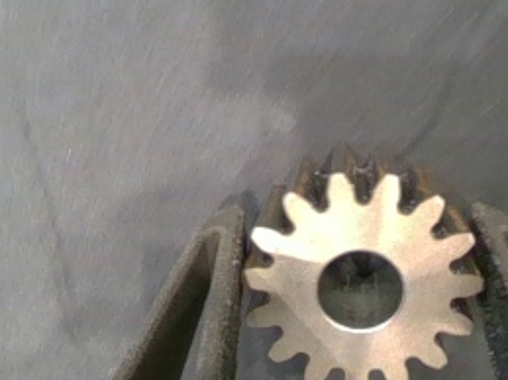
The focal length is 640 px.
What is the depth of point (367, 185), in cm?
11.4
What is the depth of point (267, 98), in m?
0.12
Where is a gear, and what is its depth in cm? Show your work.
Location: (359, 283)
Edges: (251, 258), (465, 297)
Span in the image = sqrt((465 - 251)^2 + (297 - 258)^2) = 218 px
True span: about 3.8 cm
Depth = focal length * true span / span in the image = 640 * 3.8 / 218 = 11.2 cm
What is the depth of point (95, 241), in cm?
14.1
